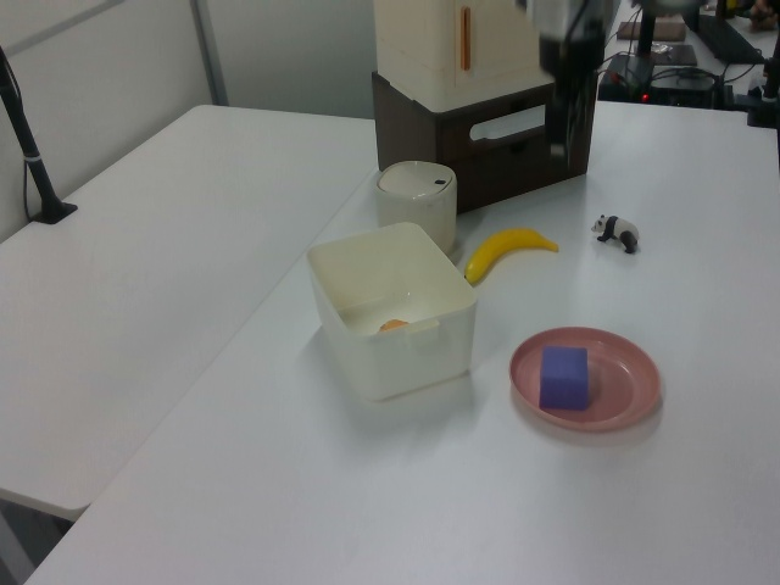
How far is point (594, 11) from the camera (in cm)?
79.9
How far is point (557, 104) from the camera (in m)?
0.856
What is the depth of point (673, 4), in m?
0.700
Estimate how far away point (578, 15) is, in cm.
79.8
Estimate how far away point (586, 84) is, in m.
0.906
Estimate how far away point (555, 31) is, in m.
0.820
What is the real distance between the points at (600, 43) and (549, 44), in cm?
5.7
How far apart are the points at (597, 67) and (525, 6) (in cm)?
11.1
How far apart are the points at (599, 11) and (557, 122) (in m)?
0.127
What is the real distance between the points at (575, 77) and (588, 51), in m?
0.032
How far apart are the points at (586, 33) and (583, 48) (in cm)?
2.1
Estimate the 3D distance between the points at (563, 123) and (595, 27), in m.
0.112
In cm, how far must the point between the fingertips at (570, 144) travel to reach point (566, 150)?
5.7
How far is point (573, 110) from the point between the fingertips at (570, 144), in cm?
7.4
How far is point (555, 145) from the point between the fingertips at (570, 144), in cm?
8.9
